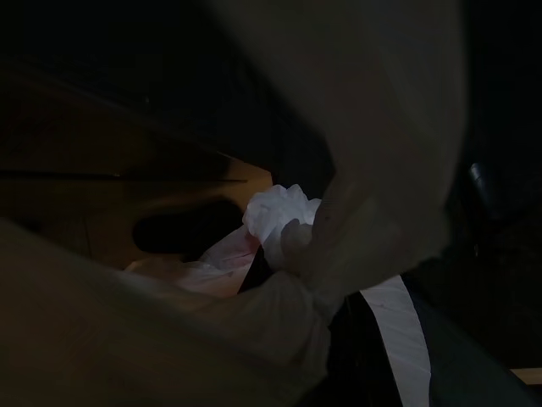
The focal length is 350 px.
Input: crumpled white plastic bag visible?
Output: Yes.
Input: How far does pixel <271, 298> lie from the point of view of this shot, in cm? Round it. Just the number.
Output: 7
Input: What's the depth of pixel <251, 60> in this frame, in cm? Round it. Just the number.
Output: 14
